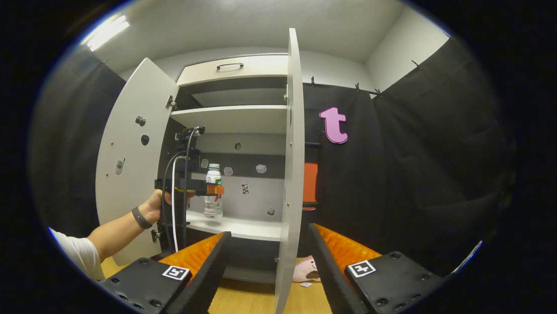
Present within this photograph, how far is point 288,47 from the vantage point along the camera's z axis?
1817 millimetres

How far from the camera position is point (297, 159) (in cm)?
22.3

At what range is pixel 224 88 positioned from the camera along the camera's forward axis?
25.08 inches

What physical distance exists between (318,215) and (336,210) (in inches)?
4.70

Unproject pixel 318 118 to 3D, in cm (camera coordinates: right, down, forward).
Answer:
(27.8, -29.7, 105.5)

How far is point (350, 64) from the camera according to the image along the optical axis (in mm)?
1837

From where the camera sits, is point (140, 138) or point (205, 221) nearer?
point (140, 138)

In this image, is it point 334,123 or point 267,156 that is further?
point 334,123

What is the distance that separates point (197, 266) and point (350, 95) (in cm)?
137.7

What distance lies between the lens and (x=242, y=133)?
84.6 cm

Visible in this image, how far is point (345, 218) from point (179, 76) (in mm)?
1293

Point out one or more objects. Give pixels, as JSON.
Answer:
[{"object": "wooden floor", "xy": [256, 308]}]

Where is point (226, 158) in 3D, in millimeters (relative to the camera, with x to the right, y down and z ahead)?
(-276, 8, 829)

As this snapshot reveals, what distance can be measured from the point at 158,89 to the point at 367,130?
1217 mm

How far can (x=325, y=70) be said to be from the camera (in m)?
1.77

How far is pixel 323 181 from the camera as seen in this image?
96.7 cm

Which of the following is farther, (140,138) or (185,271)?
(140,138)

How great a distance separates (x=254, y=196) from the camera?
78.5 centimetres
